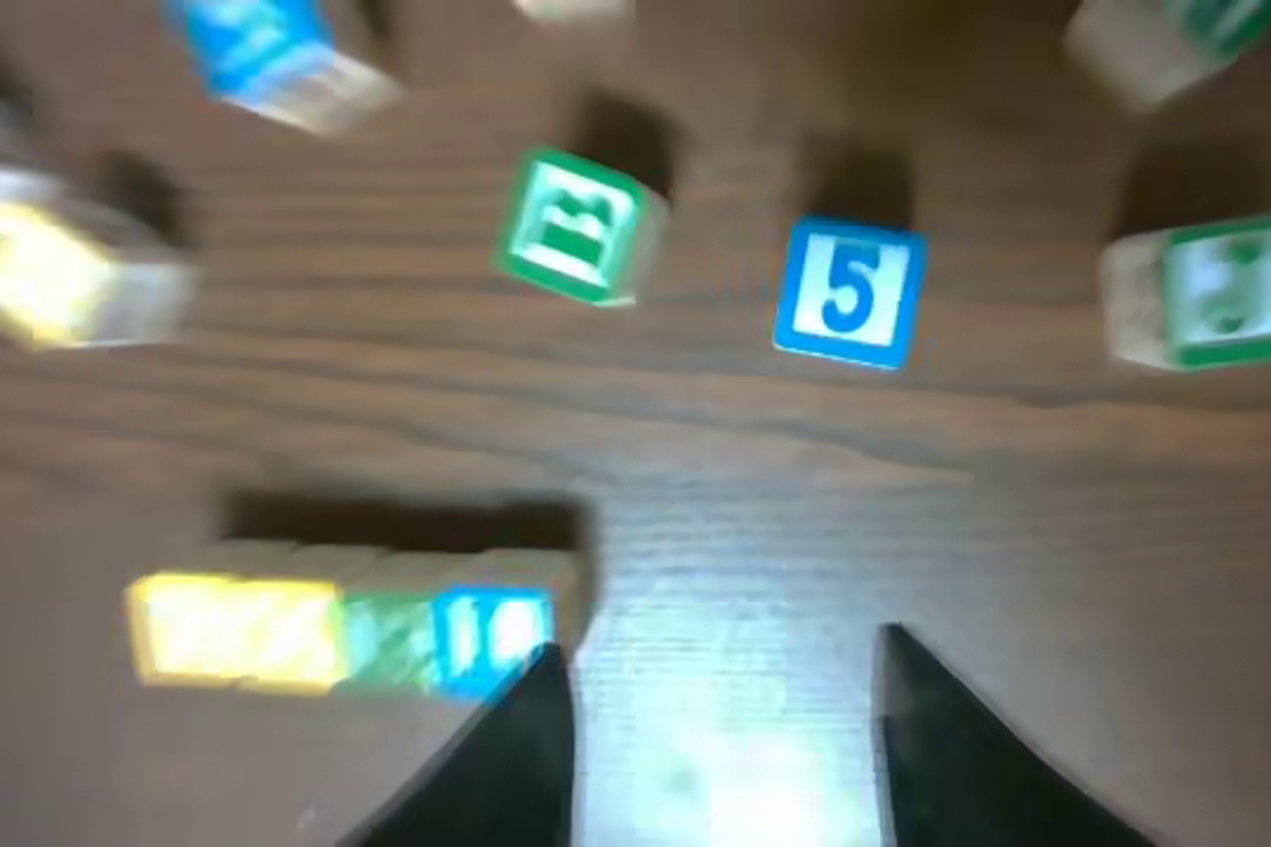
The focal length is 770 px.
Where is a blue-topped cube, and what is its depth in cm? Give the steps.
Position in the image: (855, 271)
Edges: (785, 280), (917, 304)
Size in the image = √((917 − 785)² + (304 − 280)²) = 134 px
Actual size ≈ 3.0 cm
Depth = focal length × actual size ÷ size in the image = 770 × 3.0 ÷ 134 = 17.2 cm
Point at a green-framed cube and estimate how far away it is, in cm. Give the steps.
Position in the image: (587, 212)
Edges: (559, 293), (602, 166)
Size in the image = √((602 − 559)² + (293 − 166)²) = 134 px
Actual size ≈ 3.1 cm
Depth = focal length × actual size ÷ size in the image = 770 × 3.1 ÷ 134 = 17.8 cm
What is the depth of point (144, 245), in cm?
21.8
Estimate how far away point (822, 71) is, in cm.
19.4
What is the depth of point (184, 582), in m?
0.211
